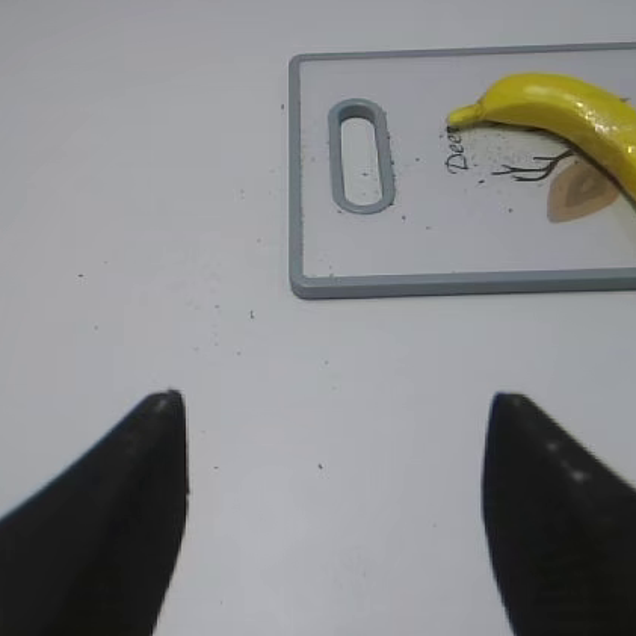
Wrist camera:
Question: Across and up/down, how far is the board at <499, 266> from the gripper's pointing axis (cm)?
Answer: The gripper should go 9.9 cm to the right and 8.7 cm down.

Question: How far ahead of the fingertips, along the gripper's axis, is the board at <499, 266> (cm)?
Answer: Approx. 29.9 cm.

